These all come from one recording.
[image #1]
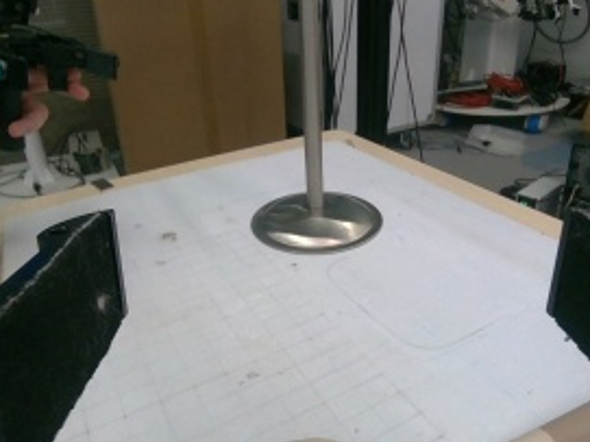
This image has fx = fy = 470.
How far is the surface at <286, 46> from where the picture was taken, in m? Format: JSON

{"estimate_m": 2.50}

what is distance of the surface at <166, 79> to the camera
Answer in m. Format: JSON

{"estimate_m": 1.94}

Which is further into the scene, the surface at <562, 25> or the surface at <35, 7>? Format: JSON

{"estimate": "surface at <562, 25>"}

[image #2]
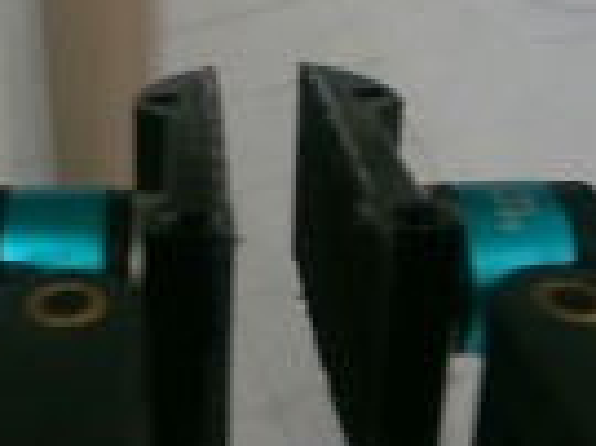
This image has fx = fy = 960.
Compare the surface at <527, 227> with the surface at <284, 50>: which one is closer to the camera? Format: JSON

{"estimate": "surface at <527, 227>"}

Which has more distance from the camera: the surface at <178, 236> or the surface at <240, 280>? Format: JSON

{"estimate": "surface at <240, 280>"}

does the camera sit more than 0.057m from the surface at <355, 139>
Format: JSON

{"estimate": true}

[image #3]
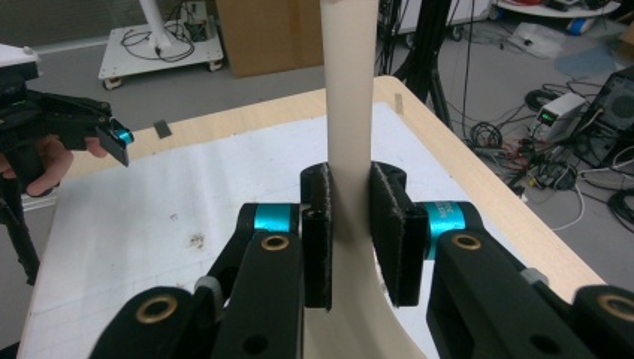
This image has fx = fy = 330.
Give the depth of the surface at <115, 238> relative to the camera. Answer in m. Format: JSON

{"estimate_m": 0.38}

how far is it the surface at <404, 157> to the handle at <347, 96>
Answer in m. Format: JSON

{"estimate_m": 0.39}

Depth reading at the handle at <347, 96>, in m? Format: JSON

{"estimate_m": 0.10}

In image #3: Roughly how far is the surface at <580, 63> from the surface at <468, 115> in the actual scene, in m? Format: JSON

{"estimate_m": 0.96}

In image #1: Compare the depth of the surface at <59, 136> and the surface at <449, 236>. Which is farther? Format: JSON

{"estimate": "surface at <59, 136>"}

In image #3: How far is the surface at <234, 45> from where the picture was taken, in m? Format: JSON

{"estimate_m": 1.78}

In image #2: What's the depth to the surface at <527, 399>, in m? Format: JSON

{"estimate_m": 0.07}

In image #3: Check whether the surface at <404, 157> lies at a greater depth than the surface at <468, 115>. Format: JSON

{"estimate": false}

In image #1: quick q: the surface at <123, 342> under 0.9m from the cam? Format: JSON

{"estimate": true}

